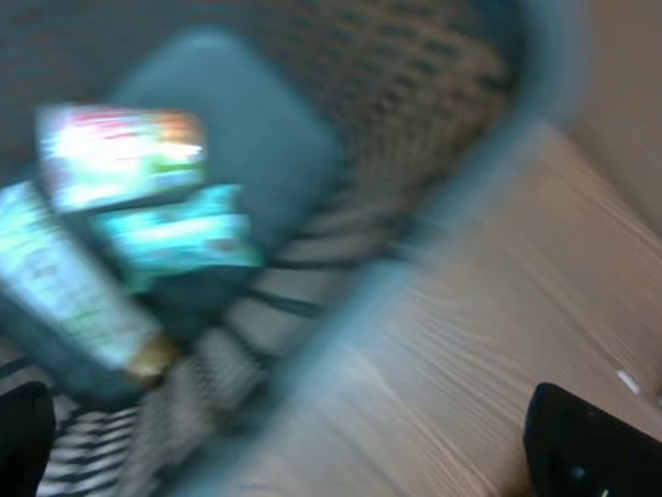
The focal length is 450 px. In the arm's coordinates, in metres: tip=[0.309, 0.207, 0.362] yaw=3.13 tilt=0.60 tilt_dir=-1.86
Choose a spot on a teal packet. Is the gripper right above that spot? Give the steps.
Teal packet: at (178, 239)
Spot straight below the gripper: (217, 328)
Offset right in the image ≈ -0.037 m
Offset up in the image ≈ 0.079 m
Image right, in the arm's axes = (cos(yaw), sin(yaw)) = (cos(3.13), sin(3.13)) = (-1.000, 0.012)
Image up, in the arm's axes = (-sin(yaw), cos(yaw)) = (-0.012, -1.000)
Move = offset right × image right + offset up × image up = -0.037 × (-1.000, 0.012) + 0.079 × (-0.012, -1.000) = (0.036, -0.079) m
New position = tip + move = (0.309, 0.207) + (0.036, -0.079) = (0.345, 0.128) m
Length of the move = √(0.036² + (-0.079)²) = 0.087 m
Lined up (within 0.02 m)? 0.087 ≥ 0.02, so no
